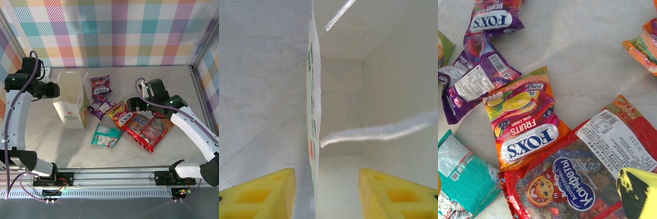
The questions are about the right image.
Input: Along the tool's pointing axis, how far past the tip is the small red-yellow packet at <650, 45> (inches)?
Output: about 7.5 inches
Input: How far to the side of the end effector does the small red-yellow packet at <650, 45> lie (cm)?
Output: right by 17.0 centimetres
